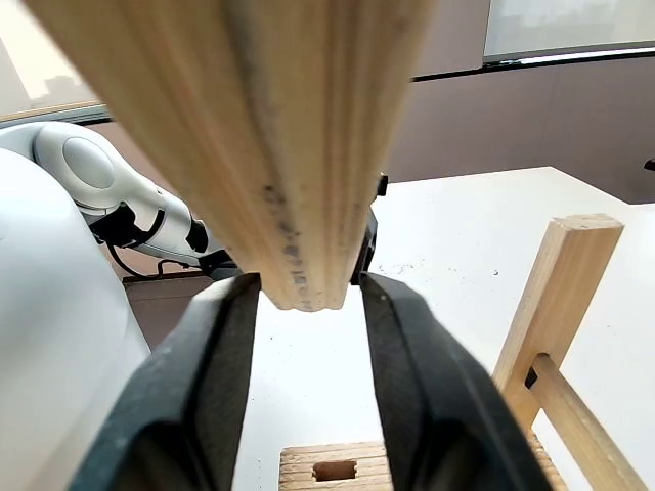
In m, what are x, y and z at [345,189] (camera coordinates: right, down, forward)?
(0.005, -0.016, 0.068)

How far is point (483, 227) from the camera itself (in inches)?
24.19

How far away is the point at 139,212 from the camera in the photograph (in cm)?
33.1

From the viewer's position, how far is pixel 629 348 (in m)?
0.36

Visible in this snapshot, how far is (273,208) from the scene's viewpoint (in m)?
0.07

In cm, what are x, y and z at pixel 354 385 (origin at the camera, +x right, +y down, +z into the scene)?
(3.8, 14.3, 36.5)

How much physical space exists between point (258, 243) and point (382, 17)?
0.191 ft

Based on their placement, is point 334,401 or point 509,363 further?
point 334,401

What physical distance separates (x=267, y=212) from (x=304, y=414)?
32.6 centimetres

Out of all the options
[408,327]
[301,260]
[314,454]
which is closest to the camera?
[408,327]

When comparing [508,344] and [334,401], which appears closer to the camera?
[508,344]

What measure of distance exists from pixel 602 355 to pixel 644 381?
0.140 ft

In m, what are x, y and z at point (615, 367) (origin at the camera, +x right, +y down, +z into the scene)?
(0.328, 0.117, 0.344)

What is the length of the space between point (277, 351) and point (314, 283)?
334mm

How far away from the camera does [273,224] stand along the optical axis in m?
0.08

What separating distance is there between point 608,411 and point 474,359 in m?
0.38

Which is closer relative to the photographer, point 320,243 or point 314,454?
point 320,243

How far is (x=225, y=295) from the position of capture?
0.08 meters

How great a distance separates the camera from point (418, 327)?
0.229 ft

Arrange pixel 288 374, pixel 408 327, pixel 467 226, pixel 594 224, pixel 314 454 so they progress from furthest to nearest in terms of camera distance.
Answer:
pixel 467 226, pixel 288 374, pixel 314 454, pixel 594 224, pixel 408 327

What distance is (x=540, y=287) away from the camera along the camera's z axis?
201 mm

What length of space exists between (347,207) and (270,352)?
381mm

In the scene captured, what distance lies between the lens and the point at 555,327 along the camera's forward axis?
20.9 centimetres
